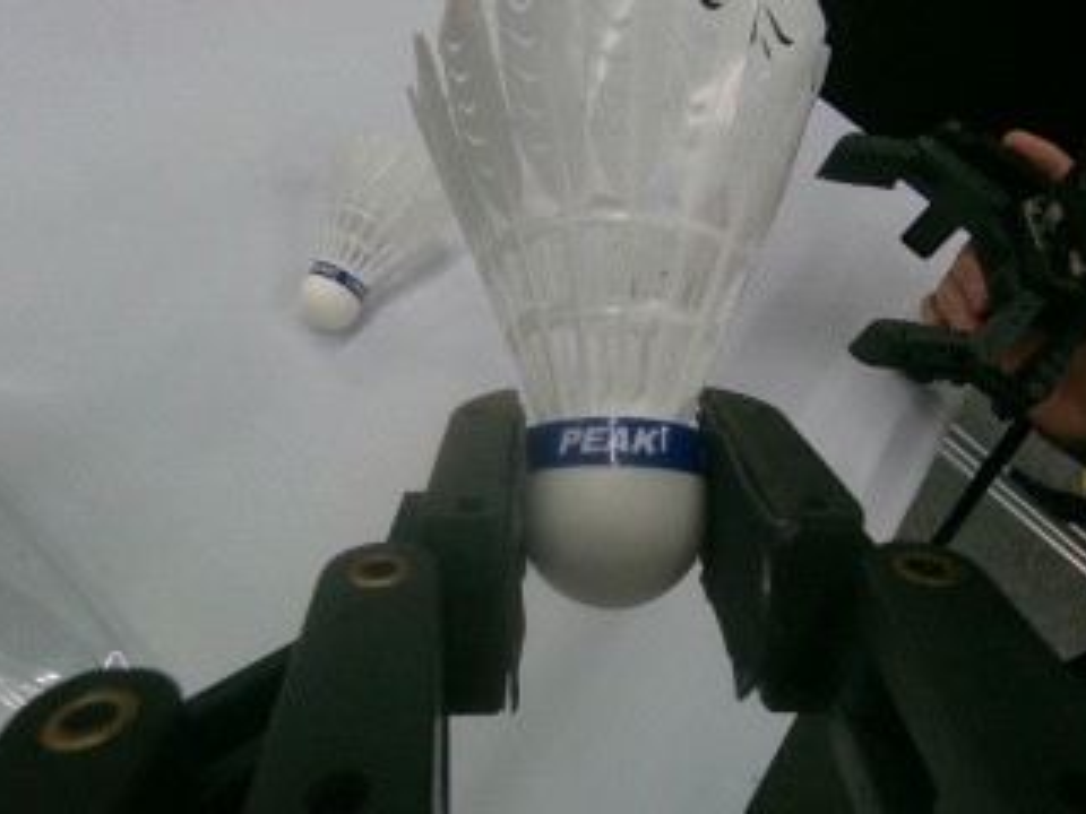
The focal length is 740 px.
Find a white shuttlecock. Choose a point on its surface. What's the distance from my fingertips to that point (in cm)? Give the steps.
Where the fingertips would meet: at (603, 456), depth ≈ 11.4 cm
White shuttlecock: at (388, 208), depth ≈ 30.9 cm
Ahead = object depth - fingertip depth = 30.9 - 11.4 = 19.5 cm
Right of the fingertips ≈ -7.3 cm
Down from the fingertips ≈ -9.1 cm
Total distance = √(ahead² + right² + down²) = √(19.5² + (-7.3)² + (-9.1)²) = 22.7 cm
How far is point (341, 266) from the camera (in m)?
0.306
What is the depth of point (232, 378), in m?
0.299
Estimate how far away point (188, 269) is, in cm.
31.4
